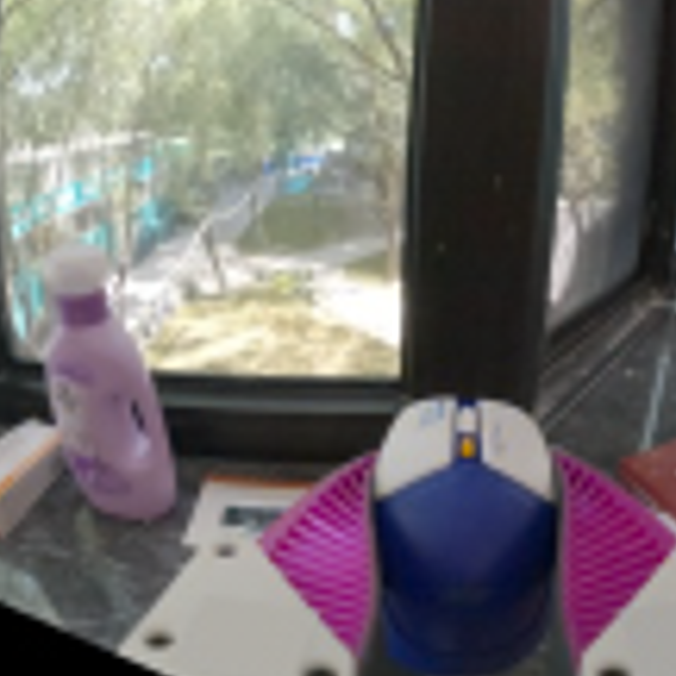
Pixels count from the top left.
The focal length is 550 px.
Out of the point at (297, 71) and the point at (247, 309), which one is the farther away?

It's the point at (247, 309).

So how far is the point at (591, 397) from the point at (510, 353) in mm? No need to be exact.

I'd say 252 mm.

I'd like to know the distance between the point at (629, 84) and the point at (297, 71). Use mm. No need to be exact.

Just about 629 mm.

Estimate how far the point at (353, 322) lies from the point at (247, 309) in the physical scene. Use mm. No need to be exact.

I'd say 118 mm.

Could you estimate how far the point at (491, 59) is from the camera in mm? No need to be exact.

Roughly 415 mm from the viewpoint.

Which has the lower depth value, the point at (353, 322) or the point at (591, 397)?

The point at (353, 322) is closer to the camera.

What's the depth to the point at (510, 353) in mm? No need to be exact.

Maybe 554 mm.

